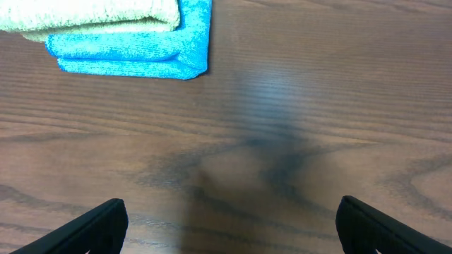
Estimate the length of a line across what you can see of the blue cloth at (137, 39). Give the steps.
Actual size ~ 14.7 cm
Endpoints: (47, 39), (208, 39)
Size in the image = 208 - 47 = 161 px
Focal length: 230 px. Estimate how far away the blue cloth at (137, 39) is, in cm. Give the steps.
Depth = focal length * actual size / size in the image = 230 * 14.7 / 161 = 21.0 cm
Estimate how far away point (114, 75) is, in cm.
23.8
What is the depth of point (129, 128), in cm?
21.7
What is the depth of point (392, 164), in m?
0.204
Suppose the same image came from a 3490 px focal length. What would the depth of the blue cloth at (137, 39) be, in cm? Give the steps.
Depth = focal length * actual size / size in the image = 3490 * 14.7 / 161 = 318.7 cm
